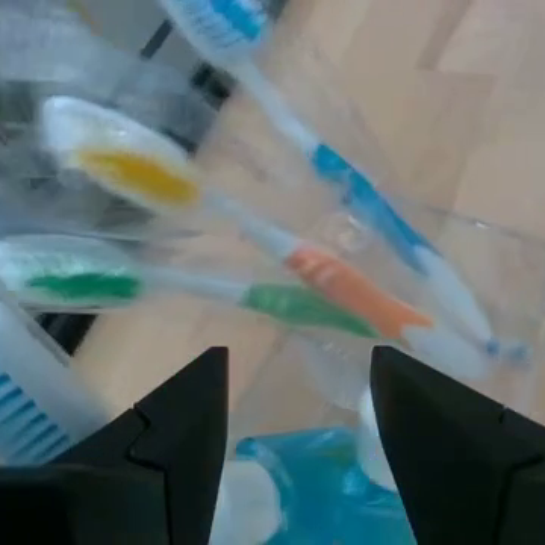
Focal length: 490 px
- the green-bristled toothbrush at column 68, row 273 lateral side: left
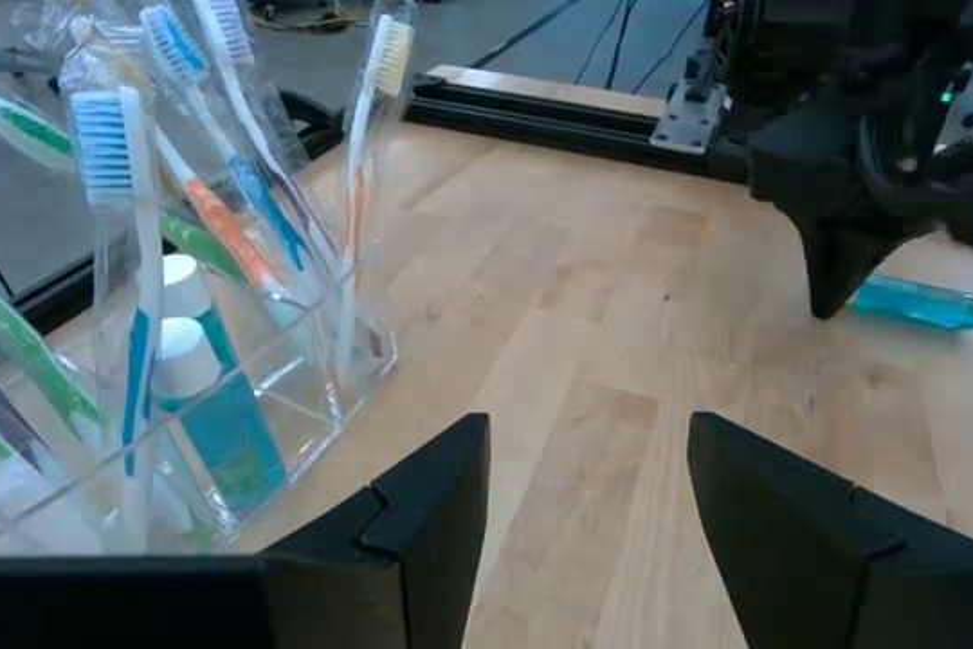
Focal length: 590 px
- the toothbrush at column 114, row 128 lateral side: left
